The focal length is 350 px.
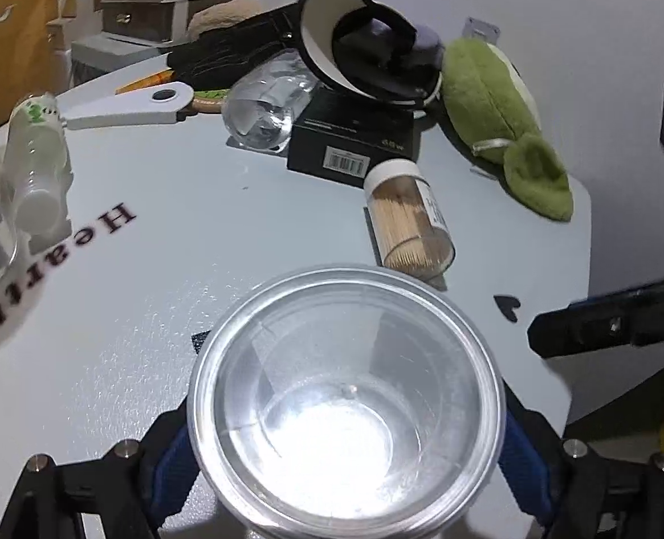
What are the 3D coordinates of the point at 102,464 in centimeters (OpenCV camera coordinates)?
(-5.8, 4.8, 6.3)

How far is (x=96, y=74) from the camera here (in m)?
0.514

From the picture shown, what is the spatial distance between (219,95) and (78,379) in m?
0.338

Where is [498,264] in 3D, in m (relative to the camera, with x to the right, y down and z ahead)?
(0.142, -0.005, 0.276)

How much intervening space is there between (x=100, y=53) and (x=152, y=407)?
0.689 m

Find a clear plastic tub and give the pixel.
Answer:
[345,416]

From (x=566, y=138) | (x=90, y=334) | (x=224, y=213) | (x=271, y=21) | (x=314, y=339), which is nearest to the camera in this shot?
(x=314, y=339)

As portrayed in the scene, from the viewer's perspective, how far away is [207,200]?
259 mm

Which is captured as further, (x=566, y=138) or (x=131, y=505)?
(x=566, y=138)

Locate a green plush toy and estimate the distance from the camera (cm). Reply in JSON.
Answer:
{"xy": [504, 120], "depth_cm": 31.4}

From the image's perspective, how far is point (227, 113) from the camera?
0.286 m

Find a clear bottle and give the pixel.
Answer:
(265,109)

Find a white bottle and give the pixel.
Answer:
(37, 160)

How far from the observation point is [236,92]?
0.281 metres

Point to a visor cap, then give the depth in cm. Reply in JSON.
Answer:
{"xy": [362, 46], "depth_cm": 41.4}

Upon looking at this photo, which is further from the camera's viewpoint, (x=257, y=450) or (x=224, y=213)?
(x=224, y=213)

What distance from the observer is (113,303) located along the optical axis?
0.615 ft

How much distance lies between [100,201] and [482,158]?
1.377ft

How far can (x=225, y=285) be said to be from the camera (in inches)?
8.38

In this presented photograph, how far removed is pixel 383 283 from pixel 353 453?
0.158 ft

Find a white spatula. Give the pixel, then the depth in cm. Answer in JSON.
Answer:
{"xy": [128, 106], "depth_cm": 31.2}

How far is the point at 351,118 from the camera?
0.289 m

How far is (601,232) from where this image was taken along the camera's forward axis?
1.519ft
